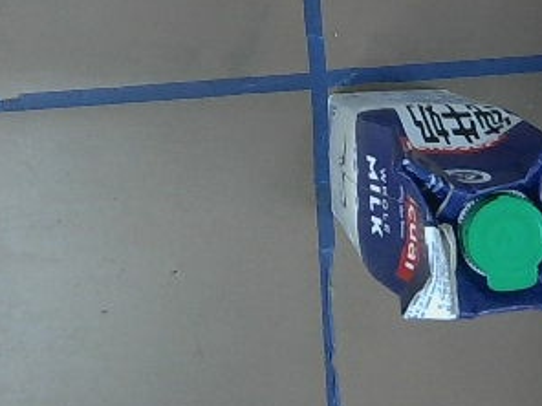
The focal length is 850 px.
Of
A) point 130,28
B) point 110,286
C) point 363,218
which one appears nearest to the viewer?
point 363,218

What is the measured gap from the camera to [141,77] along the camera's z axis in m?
0.494

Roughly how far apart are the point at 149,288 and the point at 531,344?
238mm

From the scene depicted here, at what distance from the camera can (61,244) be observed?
513 millimetres

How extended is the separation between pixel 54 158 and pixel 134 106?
5.7 cm

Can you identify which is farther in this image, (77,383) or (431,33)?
(77,383)

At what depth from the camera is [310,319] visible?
20.80 inches

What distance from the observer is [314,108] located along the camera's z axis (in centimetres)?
50.1

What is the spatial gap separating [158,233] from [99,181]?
0.047 metres

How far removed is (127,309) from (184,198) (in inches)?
3.05

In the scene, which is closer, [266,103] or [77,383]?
[266,103]

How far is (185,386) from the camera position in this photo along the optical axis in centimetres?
53.5

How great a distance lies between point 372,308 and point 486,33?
17.9 cm

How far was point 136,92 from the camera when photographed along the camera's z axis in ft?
1.625

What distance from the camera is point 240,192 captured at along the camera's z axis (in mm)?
510

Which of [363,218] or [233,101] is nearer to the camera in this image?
[363,218]

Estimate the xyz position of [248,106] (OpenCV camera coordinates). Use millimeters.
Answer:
(-14, -57, 499)

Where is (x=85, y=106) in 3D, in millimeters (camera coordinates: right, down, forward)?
(-110, -57, 496)

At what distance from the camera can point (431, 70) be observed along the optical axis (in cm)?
49.8

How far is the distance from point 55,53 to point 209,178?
0.117 m

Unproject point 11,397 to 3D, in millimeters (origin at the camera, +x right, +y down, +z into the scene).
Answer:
(-160, 119, 533)

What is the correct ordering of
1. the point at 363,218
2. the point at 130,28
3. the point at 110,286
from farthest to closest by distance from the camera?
the point at 110,286
the point at 130,28
the point at 363,218

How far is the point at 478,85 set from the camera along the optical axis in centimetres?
50.1
